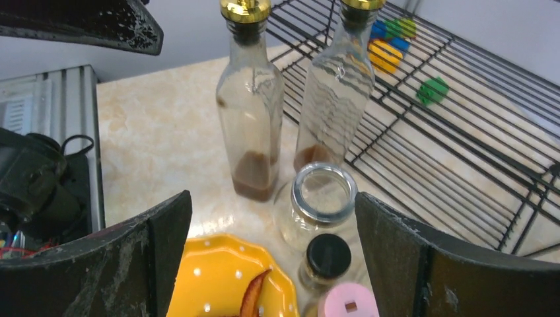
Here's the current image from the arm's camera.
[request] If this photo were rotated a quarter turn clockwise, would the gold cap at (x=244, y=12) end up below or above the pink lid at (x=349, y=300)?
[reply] above
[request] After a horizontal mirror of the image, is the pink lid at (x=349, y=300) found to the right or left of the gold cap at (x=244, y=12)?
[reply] left
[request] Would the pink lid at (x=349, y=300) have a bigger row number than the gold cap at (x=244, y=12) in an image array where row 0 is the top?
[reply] yes
